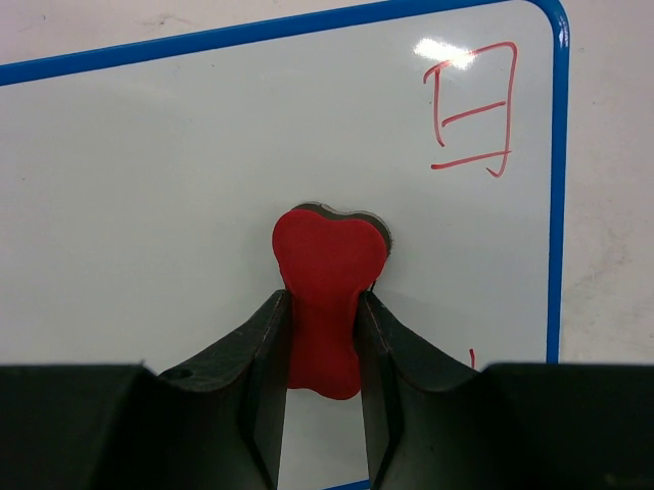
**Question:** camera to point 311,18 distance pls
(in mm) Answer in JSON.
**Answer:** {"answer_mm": 129}

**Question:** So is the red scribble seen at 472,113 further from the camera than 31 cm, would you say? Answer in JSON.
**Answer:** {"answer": false}

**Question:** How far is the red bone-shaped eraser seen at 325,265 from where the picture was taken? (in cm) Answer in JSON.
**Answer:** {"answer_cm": 13.2}

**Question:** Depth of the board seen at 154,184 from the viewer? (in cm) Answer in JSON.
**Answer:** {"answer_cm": 13.6}

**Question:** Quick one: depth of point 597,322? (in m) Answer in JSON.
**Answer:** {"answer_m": 0.249}

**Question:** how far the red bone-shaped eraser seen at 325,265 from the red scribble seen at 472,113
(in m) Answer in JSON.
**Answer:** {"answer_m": 0.077}

